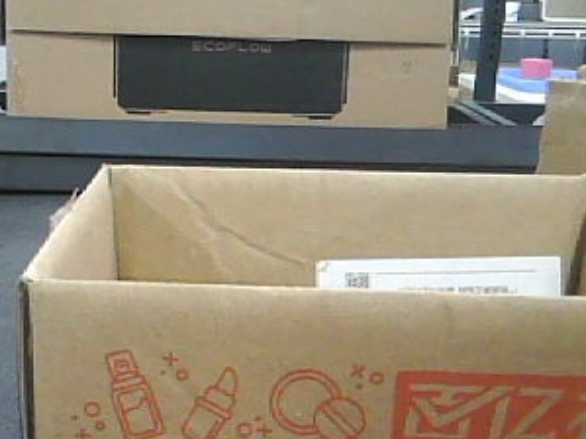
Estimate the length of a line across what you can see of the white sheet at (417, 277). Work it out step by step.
Real size ≈ 10.3 cm
Edges: (316, 277), (563, 277)
Apparent size = 563 - 316 = 247 px
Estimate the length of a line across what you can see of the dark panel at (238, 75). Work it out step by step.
Real size ≈ 25.0 cm
Edges: (115, 73), (345, 78)
Apparent size = sqrt((345 - 115)^2 + (78 - 73)^2) = 230 px
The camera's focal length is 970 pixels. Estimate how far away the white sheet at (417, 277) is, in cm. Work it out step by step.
Depth = focal length * real size / apparent size = 970 * 10.3 / 247 = 40.4 cm
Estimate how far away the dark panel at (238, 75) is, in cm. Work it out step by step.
Depth = focal length * real size / apparent size = 970 * 25.0 / 230 = 105.4 cm
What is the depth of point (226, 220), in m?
0.414
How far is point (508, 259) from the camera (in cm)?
40.9
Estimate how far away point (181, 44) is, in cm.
104.7
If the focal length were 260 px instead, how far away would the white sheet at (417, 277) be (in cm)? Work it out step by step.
Depth = focal length * real size / apparent size = 260 * 10.3 / 247 = 10.8 cm
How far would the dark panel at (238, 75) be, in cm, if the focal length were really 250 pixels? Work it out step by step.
Depth = focal length * real size / apparent size = 250 * 25.0 / 230 = 27.2 cm
